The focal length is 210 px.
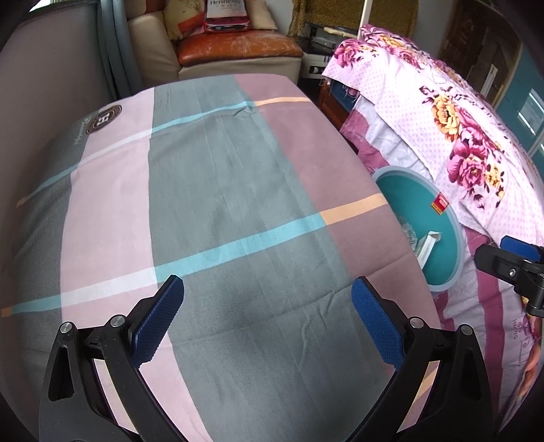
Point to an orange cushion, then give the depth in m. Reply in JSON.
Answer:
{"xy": [238, 48], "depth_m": 0.750}

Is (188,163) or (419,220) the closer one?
(188,163)

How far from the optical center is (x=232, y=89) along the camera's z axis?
1.001ft

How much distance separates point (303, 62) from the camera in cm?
107.5

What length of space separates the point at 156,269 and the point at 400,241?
0.240 metres

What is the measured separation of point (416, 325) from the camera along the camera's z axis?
61 millimetres

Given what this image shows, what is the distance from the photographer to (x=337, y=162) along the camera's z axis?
232mm

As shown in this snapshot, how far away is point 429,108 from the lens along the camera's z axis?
0.327m

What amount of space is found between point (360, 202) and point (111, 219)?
0.879ft

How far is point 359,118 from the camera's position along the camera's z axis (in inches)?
22.83

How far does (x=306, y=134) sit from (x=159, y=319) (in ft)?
0.834

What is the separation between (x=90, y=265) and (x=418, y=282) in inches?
13.24

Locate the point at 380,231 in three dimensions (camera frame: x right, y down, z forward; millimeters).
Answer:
(117, 10, 192)

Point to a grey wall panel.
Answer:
(41, 85)

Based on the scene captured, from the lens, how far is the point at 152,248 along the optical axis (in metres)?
0.169

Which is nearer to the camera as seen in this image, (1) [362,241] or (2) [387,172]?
(1) [362,241]

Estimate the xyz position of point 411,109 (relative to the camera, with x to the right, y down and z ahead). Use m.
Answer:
(0.363, -0.279, 0.370)

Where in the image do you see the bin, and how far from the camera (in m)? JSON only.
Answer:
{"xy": [445, 231], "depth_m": 0.304}

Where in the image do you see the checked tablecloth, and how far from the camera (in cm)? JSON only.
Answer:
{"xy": [211, 204], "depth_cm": 19.3}

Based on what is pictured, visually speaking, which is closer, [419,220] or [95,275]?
[95,275]

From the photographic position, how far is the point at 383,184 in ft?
1.118
